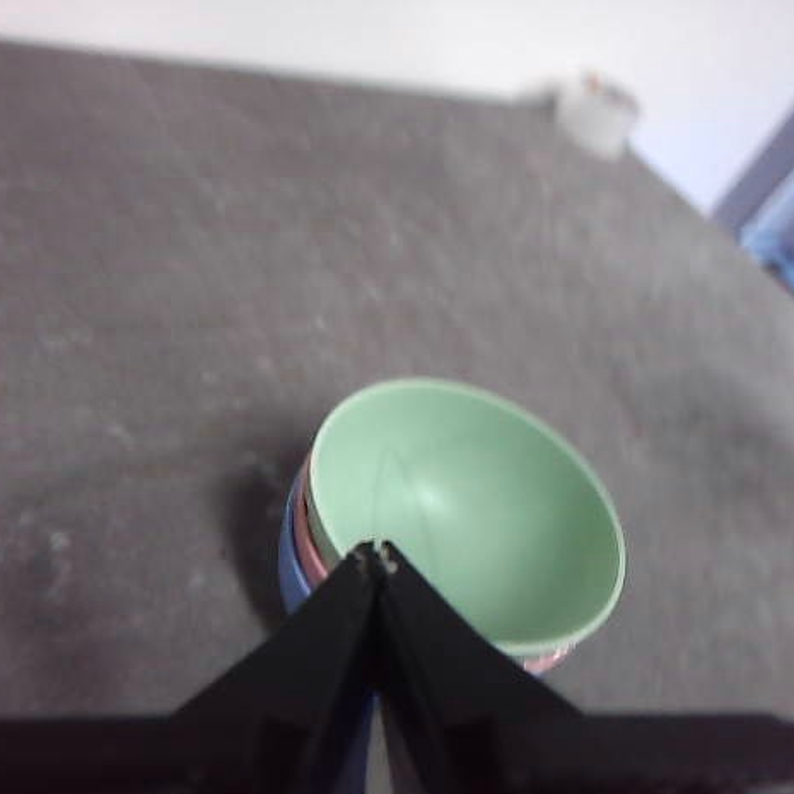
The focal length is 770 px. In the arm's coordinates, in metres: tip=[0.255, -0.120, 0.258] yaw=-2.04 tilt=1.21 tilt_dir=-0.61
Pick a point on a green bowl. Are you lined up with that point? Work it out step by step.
Green bowl: at (436, 468)
Spot straight below the gripper: below the picture
Gap right in the picture ~ 0.107 m
Gap up in the picture ~ 0.222 m
Picture right, in the arm's axes = (cos(yaw), sin(yaw)) = (cos(-2.04), sin(-2.04)) = (-0.452, -0.892)
Picture up, in the arm's axes = (-sin(yaw), cos(yaw)) = (0.892, -0.452)
Move = gap right * picture right + gap up * picture up = 0.107 * (-0.452, -0.892) + 0.222 * (0.892, -0.452) = (0.150, -0.196) m
Target = tip + move = (0.255, -0.120) + (0.150, -0.196) = (0.405, -0.316) m
Distance to move = sqrt(0.150**2 + (-0.196)**2) = 0.247 m
Lined up (within 0.02 m)? 0.247 >= 0.02, so no
